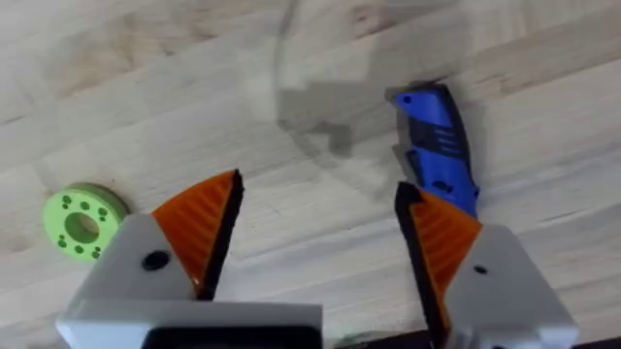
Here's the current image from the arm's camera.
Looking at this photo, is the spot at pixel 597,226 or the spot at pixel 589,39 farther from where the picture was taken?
Farther: the spot at pixel 597,226
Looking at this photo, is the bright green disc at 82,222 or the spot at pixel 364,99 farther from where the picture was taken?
Farther: the bright green disc at 82,222
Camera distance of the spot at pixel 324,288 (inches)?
The spot at pixel 324,288 sits about 16.0 inches away.
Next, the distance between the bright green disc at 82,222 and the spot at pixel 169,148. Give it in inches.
It comes to 5.5 inches.
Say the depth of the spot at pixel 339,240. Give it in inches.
I'd estimate 15.1 inches.
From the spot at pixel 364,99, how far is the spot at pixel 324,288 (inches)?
They're about 8.6 inches apart.
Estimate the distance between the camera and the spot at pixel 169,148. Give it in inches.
Estimated at 14.2 inches.
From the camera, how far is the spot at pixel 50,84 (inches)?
Around 13.7 inches.
